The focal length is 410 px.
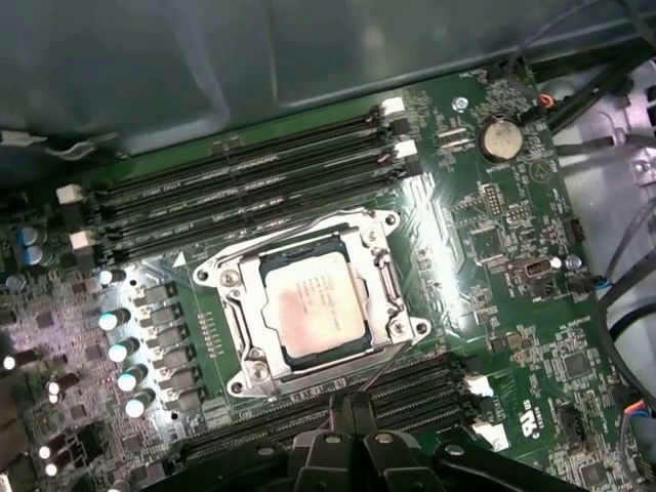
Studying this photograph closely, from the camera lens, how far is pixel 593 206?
0.23 m

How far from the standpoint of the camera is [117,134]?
0.17 meters

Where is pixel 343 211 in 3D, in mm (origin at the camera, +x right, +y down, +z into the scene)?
(8, -19, 196)

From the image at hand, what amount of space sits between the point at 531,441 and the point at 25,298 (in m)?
0.26

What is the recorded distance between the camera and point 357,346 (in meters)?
0.20

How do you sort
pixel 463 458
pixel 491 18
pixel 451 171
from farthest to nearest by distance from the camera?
pixel 451 171 → pixel 491 18 → pixel 463 458

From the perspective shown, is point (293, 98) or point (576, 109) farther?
point (576, 109)

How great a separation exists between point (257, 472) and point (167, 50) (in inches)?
4.74

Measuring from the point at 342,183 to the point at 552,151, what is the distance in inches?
4.50

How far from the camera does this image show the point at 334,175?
0.650 ft

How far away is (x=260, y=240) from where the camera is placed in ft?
0.64

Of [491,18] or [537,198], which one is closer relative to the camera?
[491,18]

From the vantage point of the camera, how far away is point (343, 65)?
0.546 feet

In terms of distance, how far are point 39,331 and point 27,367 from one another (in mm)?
17

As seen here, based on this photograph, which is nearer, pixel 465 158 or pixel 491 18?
pixel 491 18

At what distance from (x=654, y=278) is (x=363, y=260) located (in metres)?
0.17

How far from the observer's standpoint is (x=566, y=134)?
23.0 centimetres

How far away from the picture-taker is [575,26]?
19.8 centimetres

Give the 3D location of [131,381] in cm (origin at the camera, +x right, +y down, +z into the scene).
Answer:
(-8.8, 5.9, 18.3)

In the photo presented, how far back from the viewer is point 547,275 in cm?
21.1

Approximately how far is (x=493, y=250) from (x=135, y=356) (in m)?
0.18

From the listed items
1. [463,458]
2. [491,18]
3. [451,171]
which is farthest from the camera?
[451,171]

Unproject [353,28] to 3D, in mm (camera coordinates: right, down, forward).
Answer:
(9, -77, 138)
